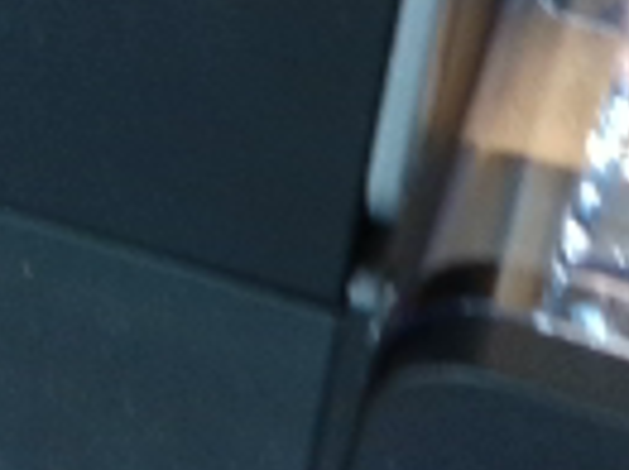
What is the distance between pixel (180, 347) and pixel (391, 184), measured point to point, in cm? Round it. 6
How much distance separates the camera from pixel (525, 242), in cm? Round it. 27
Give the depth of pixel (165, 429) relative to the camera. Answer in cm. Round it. 28
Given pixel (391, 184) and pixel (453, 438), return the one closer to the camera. pixel (391, 184)
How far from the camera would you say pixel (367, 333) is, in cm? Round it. 25
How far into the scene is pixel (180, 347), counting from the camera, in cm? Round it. 26
